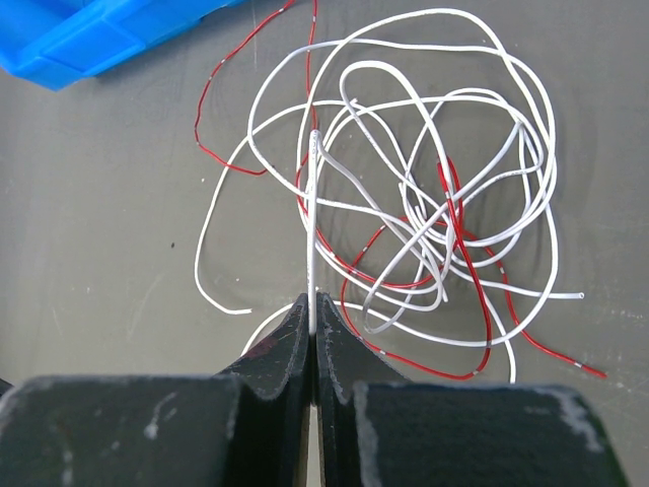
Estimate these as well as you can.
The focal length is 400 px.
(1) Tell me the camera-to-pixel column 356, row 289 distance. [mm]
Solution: 203 millimetres, roughly.
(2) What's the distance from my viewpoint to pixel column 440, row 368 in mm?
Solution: 180 millimetres.
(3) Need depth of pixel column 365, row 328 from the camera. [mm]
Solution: I'd estimate 199 millimetres.
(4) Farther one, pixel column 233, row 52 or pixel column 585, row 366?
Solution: Pixel column 233, row 52 lies farther out.
